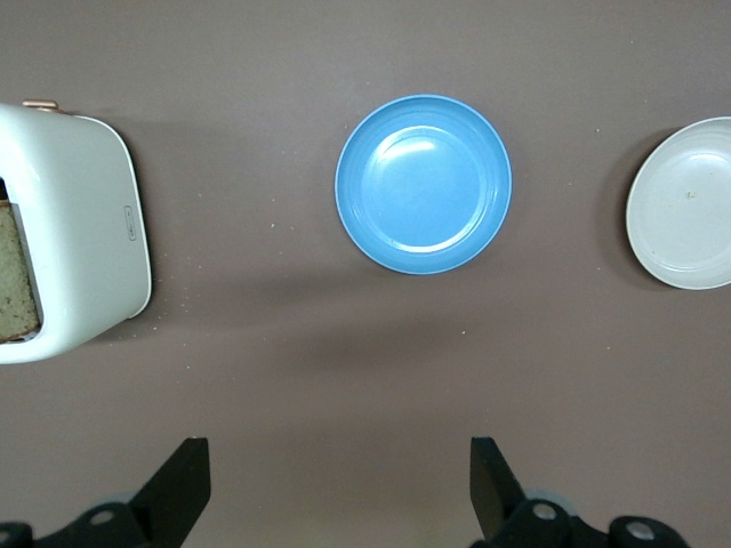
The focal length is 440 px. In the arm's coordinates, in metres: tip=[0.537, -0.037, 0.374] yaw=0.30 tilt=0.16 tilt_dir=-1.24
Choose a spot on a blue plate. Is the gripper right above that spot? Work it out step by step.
Blue plate: at (423, 176)
Where the gripper would land: (358, 251)
Error right in the picture ≈ 0.076 m
Error up in the picture ≈ 0.086 m
Picture right, in the arm's axes = (cos(yaw), sin(yaw)) = (cos(0.30), sin(0.30)) = (0.955, 0.296)
Picture up, in the arm's axes = (-sin(yaw), cos(yaw)) = (-0.296, 0.955)
Move = error right × picture right + error up × picture up = 0.076 × (0.955, 0.296) + 0.086 × (-0.296, 0.955) = (0.047, 0.105) m
Goal = tip + move = (0.537, -0.037) + (0.047, 0.105) = (0.584, 0.068) m
Length of the move = √(0.047² + 0.105²) = 0.115 m
Lined up (within 0.02 m)? 0.115 ≥ 0.02, so no
